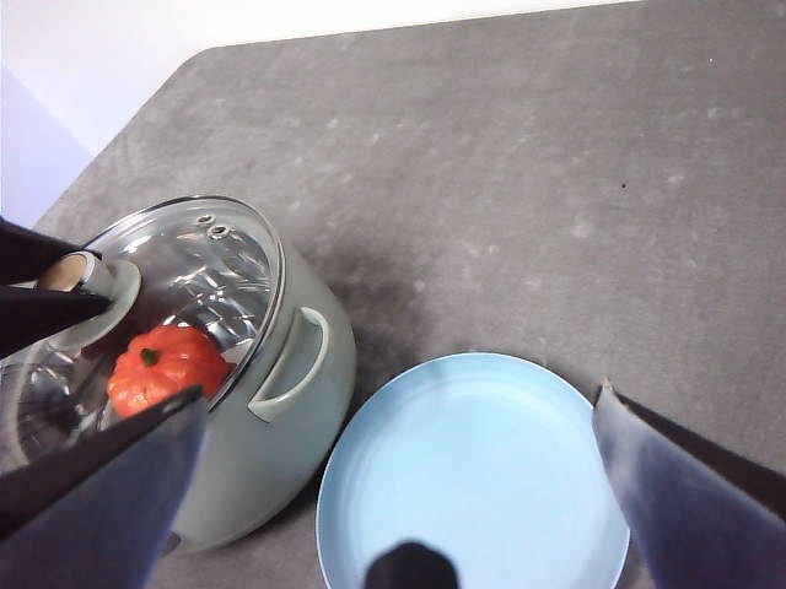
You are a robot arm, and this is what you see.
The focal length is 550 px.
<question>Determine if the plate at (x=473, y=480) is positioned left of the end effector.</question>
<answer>no</answer>
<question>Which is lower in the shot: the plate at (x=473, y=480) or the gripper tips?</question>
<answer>the plate at (x=473, y=480)</answer>
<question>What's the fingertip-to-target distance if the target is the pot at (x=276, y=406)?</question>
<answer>0.206 m</answer>
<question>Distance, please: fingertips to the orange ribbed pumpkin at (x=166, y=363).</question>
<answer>0.309 m</answer>
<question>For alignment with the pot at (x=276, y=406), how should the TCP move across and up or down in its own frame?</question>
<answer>left by 0.073 m and down by 0.106 m</answer>
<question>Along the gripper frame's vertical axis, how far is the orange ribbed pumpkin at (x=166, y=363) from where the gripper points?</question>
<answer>down by 0.116 m</answer>
